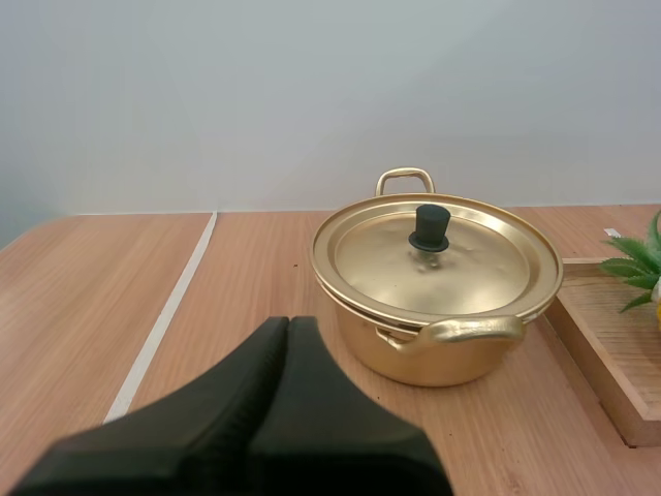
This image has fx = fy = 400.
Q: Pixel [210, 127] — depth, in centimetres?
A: 44.7 cm
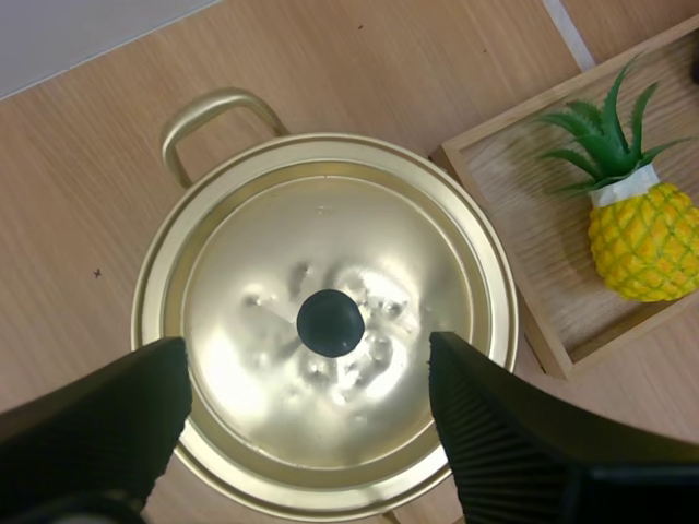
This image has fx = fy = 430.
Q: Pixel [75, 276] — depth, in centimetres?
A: 24.9 cm
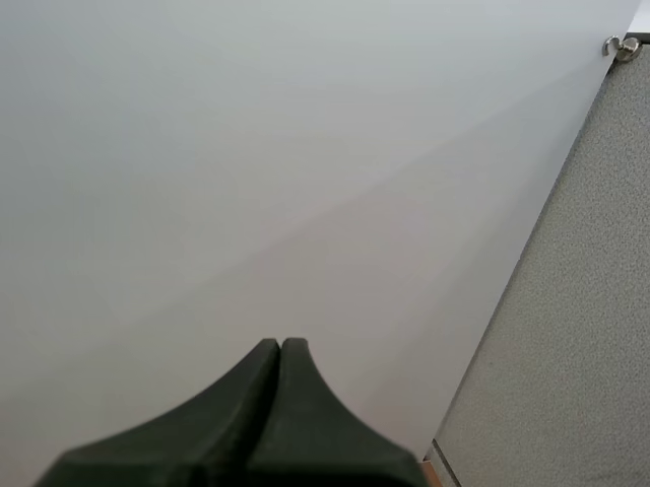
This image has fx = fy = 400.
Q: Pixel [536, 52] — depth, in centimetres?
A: 35.1 cm
